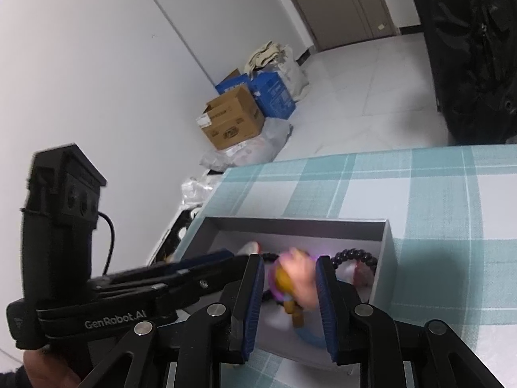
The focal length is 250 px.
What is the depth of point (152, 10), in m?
0.851
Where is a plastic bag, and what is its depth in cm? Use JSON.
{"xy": [260, 149], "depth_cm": 111.2}
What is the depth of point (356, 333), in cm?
7.0
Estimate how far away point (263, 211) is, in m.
0.308
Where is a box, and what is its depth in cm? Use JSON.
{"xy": [231, 118], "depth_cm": 109.1}
